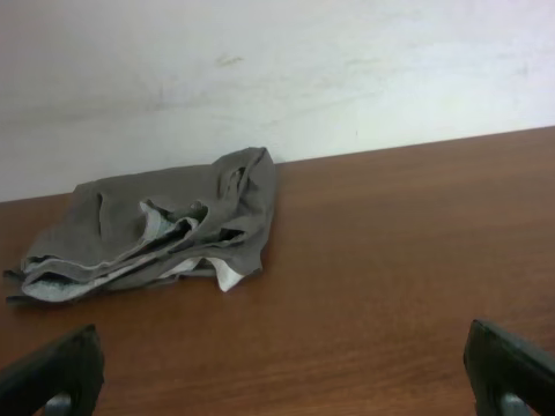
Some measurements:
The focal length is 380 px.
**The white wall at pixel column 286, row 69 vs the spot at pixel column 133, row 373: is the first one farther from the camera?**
yes

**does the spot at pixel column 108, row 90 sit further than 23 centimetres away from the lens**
yes

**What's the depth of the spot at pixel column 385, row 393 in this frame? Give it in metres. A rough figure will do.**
About 0.26 metres from the camera.

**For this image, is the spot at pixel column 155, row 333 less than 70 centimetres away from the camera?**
yes

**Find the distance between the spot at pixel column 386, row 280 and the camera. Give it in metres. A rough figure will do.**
Estimated at 0.36 metres.

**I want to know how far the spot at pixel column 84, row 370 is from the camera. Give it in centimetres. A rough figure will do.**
About 9 centimetres.

